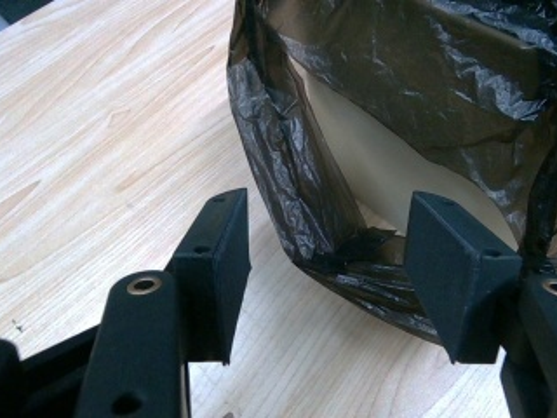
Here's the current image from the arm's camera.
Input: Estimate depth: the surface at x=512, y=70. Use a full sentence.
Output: The depth of the surface at x=512, y=70 is 10.0 cm.
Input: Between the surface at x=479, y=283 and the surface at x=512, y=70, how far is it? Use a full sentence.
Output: distance from the surface at x=512, y=70 to the surface at x=479, y=283 is roughly 6.3 cm
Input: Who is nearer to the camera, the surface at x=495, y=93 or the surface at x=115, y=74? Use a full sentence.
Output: Comparing how far the surface at x=495, y=93 and the surface at x=115, y=74 are from the camera, the nearer is the surface at x=495, y=93.
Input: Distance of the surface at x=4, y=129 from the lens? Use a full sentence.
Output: The surface at x=4, y=129 sits 31.2 cm from the camera.
